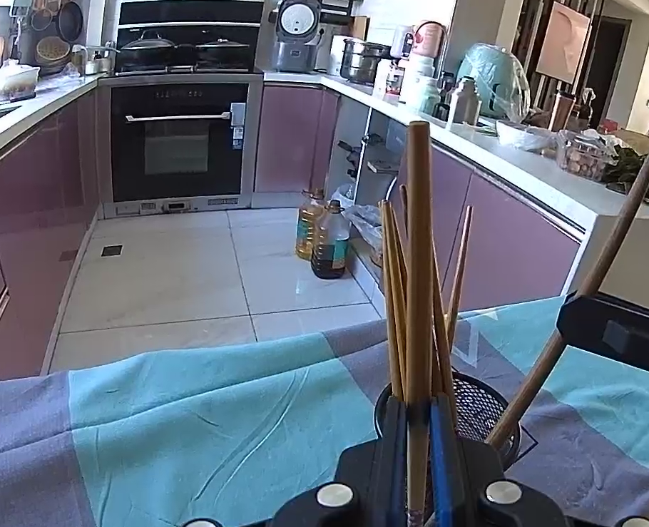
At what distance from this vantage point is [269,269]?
1.894 m

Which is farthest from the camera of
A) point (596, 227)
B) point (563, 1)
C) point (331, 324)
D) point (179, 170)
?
point (563, 1)

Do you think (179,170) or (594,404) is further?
(179,170)

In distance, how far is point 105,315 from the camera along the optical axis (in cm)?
148.6

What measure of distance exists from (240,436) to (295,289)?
4.907 ft

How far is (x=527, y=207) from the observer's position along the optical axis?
0.828 metres

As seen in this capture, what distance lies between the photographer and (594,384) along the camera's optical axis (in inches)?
14.01

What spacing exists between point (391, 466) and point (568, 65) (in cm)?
358.8

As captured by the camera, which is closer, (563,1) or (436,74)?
(436,74)

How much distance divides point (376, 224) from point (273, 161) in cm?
86.8

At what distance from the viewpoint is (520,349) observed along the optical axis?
42.3 cm

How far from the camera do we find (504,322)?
0.460 m

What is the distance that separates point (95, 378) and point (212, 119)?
2012 millimetres

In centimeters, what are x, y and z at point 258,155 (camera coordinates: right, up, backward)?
(-36.4, 57.4, -228.4)

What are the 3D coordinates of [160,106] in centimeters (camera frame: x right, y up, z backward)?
(-85.2, 78.3, -200.7)

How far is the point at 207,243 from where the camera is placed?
2.034 metres

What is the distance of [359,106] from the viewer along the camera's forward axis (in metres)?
1.811
